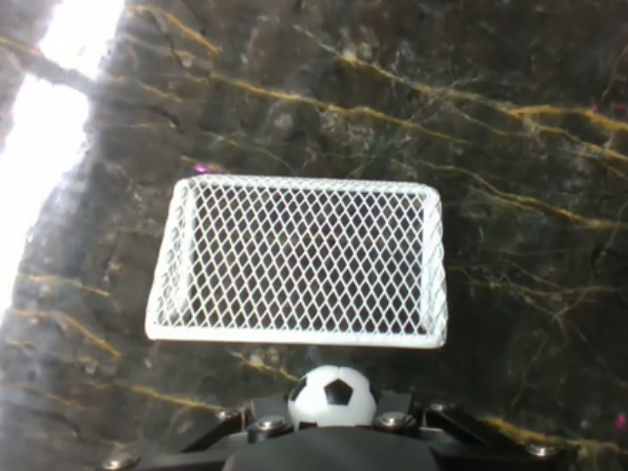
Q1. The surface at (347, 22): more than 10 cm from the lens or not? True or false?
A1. true

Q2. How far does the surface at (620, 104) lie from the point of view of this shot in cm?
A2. about 29.2 cm

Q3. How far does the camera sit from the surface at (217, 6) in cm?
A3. about 30.0 cm

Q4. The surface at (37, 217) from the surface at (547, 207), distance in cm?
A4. about 23.4 cm

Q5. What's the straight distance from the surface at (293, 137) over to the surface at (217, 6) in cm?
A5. about 7.0 cm

